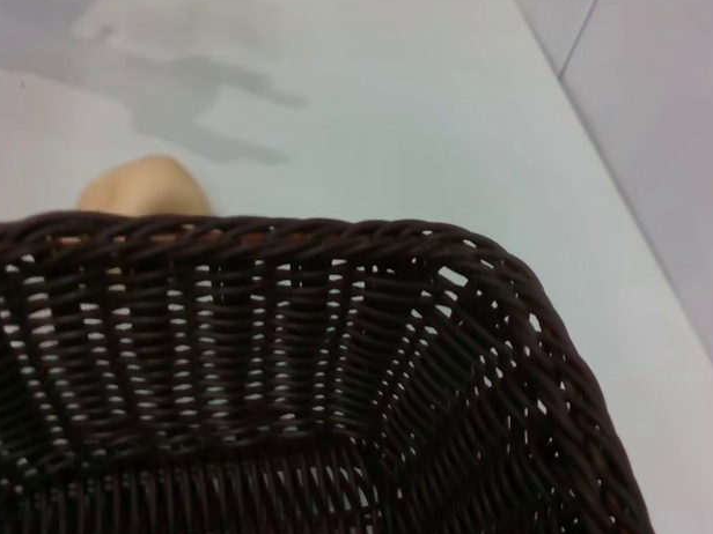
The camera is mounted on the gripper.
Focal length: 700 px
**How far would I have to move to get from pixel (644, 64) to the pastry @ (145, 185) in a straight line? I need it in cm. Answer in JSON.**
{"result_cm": 32.0}

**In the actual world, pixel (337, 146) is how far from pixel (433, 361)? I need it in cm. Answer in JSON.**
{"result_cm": 22.7}

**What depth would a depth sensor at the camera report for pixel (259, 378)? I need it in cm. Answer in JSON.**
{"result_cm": 24.2}

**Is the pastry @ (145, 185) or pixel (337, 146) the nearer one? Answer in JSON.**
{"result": "pastry @ (145, 185)"}

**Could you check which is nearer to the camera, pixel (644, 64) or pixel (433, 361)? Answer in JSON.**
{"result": "pixel (433, 361)"}

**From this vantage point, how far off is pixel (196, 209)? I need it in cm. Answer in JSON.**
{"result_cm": 32.4}

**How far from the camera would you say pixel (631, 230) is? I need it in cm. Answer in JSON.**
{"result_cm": 43.2}

